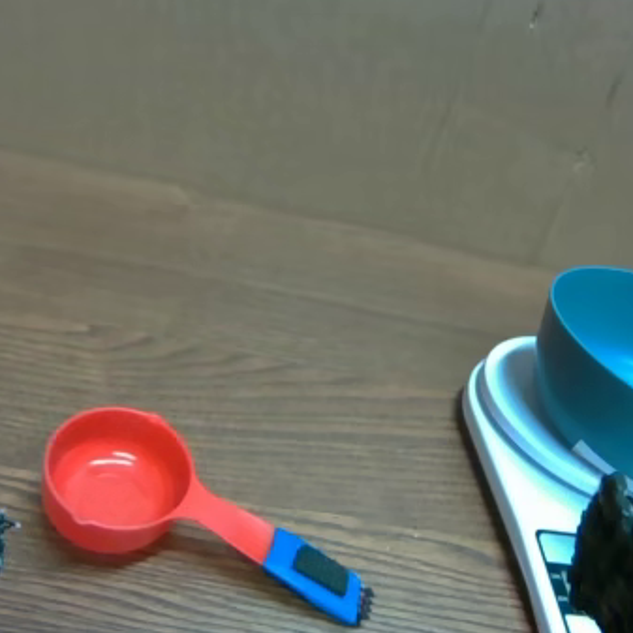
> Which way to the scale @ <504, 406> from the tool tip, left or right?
I'd say right.
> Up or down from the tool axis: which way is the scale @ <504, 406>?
Go down.
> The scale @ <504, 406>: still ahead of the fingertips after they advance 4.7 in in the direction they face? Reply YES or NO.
YES
